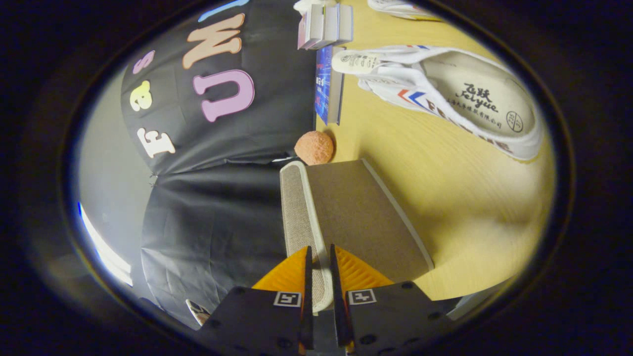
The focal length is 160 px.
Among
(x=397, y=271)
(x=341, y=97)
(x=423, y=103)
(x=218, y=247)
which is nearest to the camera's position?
(x=423, y=103)

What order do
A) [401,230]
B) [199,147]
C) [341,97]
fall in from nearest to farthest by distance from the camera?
1. [401,230]
2. [341,97]
3. [199,147]

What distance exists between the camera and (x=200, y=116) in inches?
24.74

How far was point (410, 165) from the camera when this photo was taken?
198 millimetres

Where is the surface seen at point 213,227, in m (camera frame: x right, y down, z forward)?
(-0.521, 0.240, 0.639)

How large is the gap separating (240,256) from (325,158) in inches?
23.18

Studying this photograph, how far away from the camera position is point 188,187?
2.476 ft

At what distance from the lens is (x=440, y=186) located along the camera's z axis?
0.480ft

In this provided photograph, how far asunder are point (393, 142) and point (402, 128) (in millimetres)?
33

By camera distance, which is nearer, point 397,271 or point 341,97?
point 397,271

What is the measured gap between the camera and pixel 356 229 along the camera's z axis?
7.06 inches

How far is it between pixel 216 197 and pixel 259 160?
35.3 cm

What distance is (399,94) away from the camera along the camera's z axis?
0.371 ft

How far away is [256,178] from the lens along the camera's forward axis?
83.8 cm

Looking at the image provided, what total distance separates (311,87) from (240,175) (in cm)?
65.8

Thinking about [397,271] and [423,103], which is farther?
[397,271]

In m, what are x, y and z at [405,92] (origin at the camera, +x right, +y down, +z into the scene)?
(0.071, -0.088, 0.101)

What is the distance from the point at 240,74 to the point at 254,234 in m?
0.853

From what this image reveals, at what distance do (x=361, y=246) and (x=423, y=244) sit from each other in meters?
0.088

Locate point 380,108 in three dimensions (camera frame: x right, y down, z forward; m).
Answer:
(0.101, -0.146, 0.232)

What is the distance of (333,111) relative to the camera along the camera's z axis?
15.53 inches

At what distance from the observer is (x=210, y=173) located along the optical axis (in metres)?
0.826

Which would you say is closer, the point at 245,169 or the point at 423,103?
the point at 423,103
